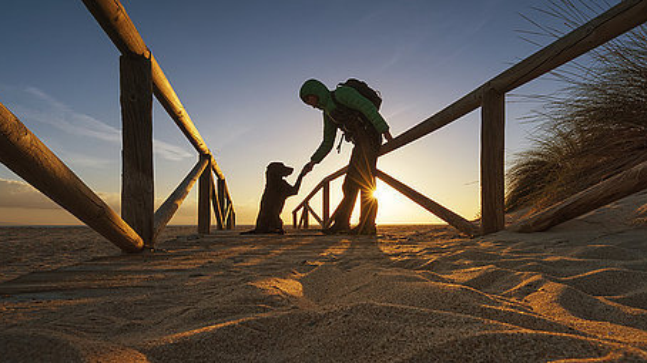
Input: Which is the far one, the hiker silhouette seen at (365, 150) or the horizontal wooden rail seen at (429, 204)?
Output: The hiker silhouette is deeper.
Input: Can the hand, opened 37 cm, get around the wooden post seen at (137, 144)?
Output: yes
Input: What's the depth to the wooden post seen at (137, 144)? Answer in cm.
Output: The camera is 270 cm from the wooden post seen at (137, 144).
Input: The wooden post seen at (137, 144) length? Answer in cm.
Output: It comes to about 105 cm.
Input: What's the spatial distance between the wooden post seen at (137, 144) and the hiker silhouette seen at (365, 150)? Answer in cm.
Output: Close to 220 cm.
